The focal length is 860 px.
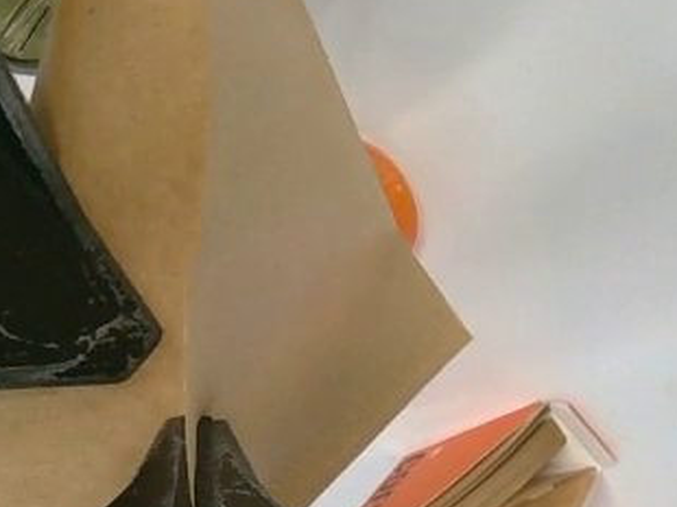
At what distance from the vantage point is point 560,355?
481 millimetres

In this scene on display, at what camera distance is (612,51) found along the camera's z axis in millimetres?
392

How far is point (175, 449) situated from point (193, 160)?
4.6 cm

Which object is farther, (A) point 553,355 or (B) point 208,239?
(A) point 553,355

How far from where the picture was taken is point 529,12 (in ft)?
1.32

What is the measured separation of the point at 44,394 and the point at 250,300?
0.04 metres

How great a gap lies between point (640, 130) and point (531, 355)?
0.14 metres

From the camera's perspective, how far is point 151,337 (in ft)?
0.46

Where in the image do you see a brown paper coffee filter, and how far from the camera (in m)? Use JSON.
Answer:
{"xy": [223, 215], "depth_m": 0.143}

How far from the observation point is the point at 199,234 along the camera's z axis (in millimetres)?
140

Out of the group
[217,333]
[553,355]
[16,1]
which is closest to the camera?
[217,333]

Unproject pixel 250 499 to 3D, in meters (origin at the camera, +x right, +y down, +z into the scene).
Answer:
(-0.011, 0.029, 0.100)

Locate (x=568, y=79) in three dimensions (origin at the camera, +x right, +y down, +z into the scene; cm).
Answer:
(10.1, -7.6, 40.7)

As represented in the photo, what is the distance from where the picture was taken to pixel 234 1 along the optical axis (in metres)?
0.14

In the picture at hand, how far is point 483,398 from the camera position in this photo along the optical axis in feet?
1.73

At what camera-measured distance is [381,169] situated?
0.48m

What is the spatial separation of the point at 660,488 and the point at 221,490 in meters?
0.44

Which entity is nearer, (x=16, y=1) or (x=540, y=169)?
(x=16, y=1)
